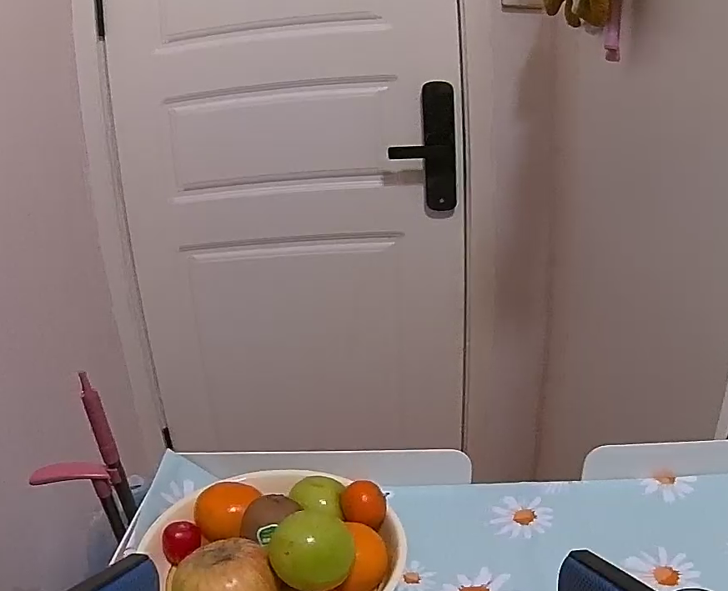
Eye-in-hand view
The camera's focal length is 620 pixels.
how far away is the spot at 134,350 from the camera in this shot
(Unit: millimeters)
1454 millimeters.

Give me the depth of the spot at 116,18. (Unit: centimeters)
121.1 centimeters.

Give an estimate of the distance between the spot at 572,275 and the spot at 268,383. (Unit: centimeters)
75.0 centimeters.

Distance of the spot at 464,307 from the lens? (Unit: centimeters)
139.4 centimeters.

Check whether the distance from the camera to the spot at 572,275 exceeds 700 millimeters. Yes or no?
Yes.

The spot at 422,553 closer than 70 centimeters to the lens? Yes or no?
Yes.

